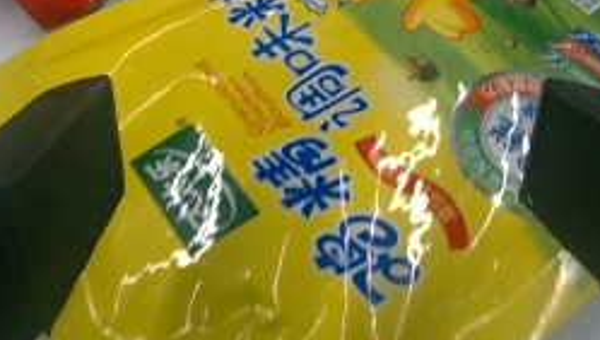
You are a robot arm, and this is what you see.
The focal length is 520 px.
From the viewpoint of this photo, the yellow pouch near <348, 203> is 132 millimetres away.
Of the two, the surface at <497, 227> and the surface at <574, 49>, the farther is the surface at <574, 49>.
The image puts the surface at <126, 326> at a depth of 113 millimetres.
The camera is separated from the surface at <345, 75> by 149 millimetres.
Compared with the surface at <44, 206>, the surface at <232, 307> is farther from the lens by 41 millimetres.
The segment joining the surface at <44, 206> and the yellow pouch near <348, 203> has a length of 76 millimetres.
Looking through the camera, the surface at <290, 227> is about 126 millimetres away.
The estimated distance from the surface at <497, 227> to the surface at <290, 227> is 50 millimetres.
